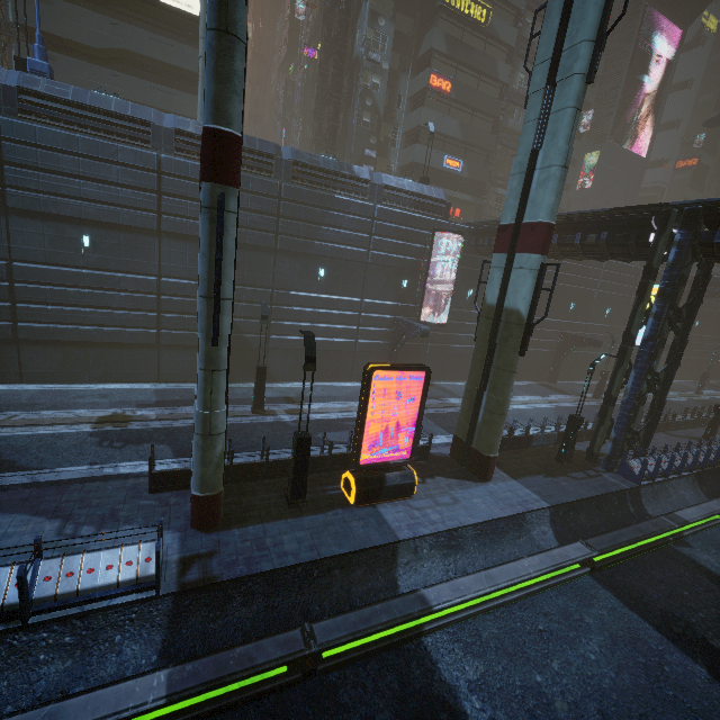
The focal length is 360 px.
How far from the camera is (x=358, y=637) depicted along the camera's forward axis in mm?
8266

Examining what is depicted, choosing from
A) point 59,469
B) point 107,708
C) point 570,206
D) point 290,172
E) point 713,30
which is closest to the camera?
point 107,708

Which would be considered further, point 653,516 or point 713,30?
point 713,30

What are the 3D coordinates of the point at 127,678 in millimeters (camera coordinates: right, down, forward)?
(-4409, 6053, 6832)

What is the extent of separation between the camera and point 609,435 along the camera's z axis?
18656 millimetres

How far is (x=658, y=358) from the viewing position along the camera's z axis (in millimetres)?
17859

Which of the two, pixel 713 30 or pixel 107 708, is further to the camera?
pixel 713 30

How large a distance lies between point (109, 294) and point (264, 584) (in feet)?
54.3

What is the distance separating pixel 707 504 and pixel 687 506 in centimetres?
132

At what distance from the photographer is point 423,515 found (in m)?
12.2

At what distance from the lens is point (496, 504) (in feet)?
44.2

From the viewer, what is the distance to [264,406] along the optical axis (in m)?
19.4

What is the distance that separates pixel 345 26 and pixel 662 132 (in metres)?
63.9

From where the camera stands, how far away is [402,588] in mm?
10297

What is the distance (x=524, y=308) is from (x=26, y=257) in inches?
870

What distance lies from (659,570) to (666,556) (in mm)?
1258

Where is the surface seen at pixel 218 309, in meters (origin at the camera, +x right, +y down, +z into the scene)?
(-3.31, -1.17, 8.45)

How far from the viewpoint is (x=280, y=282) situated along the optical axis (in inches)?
862

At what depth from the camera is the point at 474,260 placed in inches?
1069

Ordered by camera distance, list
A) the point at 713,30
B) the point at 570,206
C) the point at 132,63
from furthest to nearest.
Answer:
1. the point at 713,30
2. the point at 570,206
3. the point at 132,63

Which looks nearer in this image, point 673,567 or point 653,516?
point 673,567

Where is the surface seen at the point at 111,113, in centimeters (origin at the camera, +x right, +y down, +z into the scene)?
(-1162, -1156, 1686)

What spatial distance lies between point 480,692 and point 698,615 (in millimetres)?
8211
